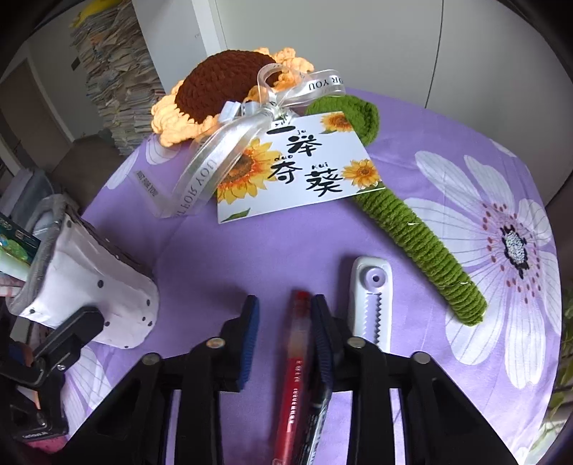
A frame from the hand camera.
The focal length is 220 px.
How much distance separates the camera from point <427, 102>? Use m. 0.352
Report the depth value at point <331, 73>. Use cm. 15.9
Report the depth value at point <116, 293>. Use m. 0.094
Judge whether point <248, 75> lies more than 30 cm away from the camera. no
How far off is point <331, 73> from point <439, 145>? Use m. 0.144
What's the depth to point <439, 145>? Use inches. 7.3
